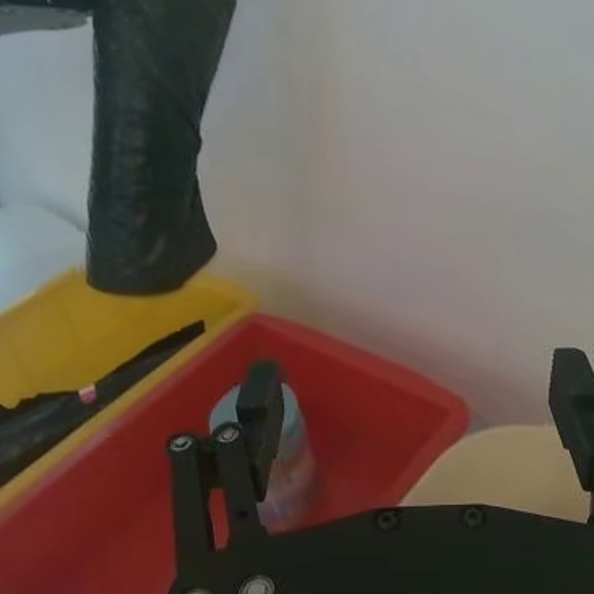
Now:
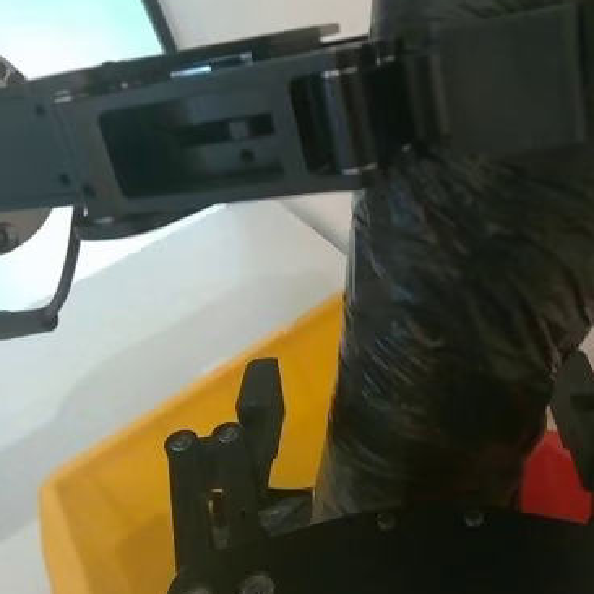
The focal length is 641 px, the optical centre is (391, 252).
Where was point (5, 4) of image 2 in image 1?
out of view
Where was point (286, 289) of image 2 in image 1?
[53, 273]
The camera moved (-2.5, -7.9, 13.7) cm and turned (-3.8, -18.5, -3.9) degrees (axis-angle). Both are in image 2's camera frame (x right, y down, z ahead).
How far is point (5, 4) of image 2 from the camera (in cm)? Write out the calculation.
In image 1: out of view, so can't triangulate
Estimated depth ~ 75.5 cm
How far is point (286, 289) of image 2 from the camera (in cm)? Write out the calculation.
In image 1: (53, 273)
Lens distortion: small
Without the rotation = (53, 273) rotated by (3.8, 18.5, 3.9) degrees = (287, 216)
Shift in y = 216 - 289 = -73 px
Pixels from centre = 216 - 252 = -36 px
Depth = (focal length * move down - pixels from centre * move ahead) / shift = (641 * (-7.9) - (-36) * 13.7) / (-73) = (-5063.9 - (-493.2)) / (-73) = -4570.7 / (-73) = 62.6 cm
